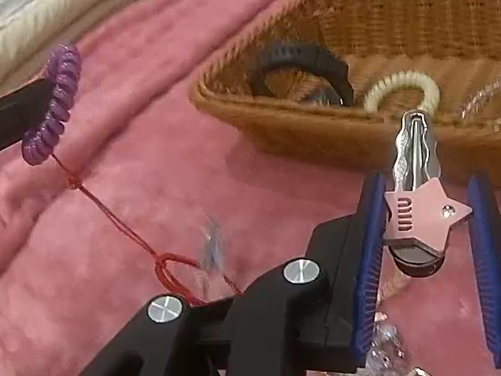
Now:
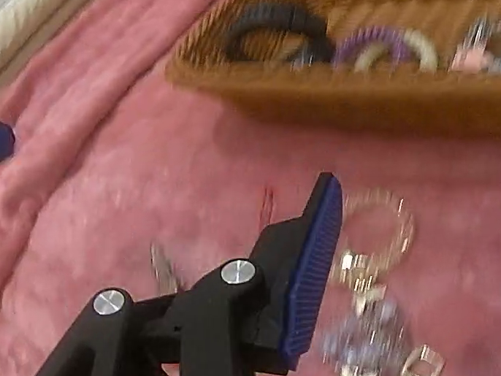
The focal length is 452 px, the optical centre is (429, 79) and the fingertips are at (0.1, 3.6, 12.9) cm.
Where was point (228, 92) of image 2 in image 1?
[245, 120]
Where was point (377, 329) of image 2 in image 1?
[376, 350]
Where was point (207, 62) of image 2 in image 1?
[229, 91]
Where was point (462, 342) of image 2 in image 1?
[456, 364]
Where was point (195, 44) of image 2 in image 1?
[219, 72]
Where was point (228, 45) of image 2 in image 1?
[252, 78]
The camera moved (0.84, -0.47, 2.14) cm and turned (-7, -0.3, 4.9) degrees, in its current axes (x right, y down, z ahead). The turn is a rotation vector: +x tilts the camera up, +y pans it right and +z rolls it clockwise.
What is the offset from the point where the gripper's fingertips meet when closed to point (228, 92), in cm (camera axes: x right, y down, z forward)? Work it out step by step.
In image 1: (245, 120)
Lens distortion: too large to triangulate
Depth by eye ~ 23.4 cm
Right of the camera ~ -11.2 cm
Down from the camera ~ 0.7 cm
Offset = (right, down, depth) - fingertips = (-11.2, 0.7, 23.4) - (0.1, 3.6, 12.9) = (-11.3, -2.9, 10.5) cm
Between the fingers? no
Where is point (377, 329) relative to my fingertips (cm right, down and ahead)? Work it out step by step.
In image 1: (376, 350)
Lens distortion: too large to triangulate
Depth by eye ~ 16.1 cm
Right of the camera ~ -2.1 cm
Down from the camera ~ 10.1 cm
Offset = (right, down, depth) - fingertips = (-2.1, 10.1, 16.1) - (0.1, 3.6, 12.9) = (-2.2, 6.5, 3.2) cm
Between the fingers? no
